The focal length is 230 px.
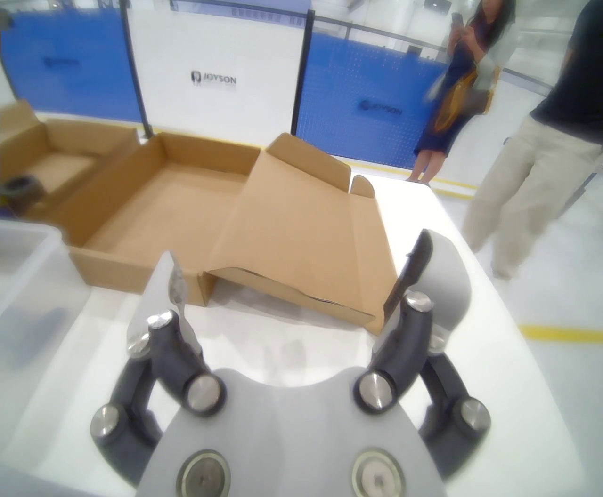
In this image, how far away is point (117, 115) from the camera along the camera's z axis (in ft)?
7.333

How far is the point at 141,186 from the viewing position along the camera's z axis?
41.7 cm

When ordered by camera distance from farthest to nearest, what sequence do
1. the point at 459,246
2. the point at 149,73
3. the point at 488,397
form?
the point at 149,73 > the point at 459,246 > the point at 488,397

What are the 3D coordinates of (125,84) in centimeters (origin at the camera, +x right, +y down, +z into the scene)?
(-159.0, -147.5, 201.4)

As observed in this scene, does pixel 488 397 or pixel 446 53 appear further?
pixel 446 53

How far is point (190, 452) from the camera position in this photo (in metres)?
0.048

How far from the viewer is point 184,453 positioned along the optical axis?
4.8cm

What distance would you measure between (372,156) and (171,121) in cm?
209.0

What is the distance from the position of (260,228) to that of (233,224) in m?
0.036

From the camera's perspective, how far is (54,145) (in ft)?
1.493

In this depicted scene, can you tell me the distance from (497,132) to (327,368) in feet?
9.924

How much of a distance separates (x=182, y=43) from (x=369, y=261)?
95.23 inches

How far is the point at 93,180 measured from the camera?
32.4 cm

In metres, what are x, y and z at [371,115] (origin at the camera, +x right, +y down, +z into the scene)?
(0.722, -1.170, 2.059)

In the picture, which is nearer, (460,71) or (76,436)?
(76,436)

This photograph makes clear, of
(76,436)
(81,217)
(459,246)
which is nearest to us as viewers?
(76,436)

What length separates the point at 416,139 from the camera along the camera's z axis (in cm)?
219.5

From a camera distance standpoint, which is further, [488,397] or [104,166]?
[104,166]

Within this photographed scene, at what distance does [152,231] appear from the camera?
0.352m

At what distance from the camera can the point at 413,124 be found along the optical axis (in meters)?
2.088

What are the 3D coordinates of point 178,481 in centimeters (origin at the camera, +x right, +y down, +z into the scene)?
(-2.4, 5.0, 4.3)

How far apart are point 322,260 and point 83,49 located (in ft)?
9.854

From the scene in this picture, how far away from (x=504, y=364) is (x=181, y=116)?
2755 mm
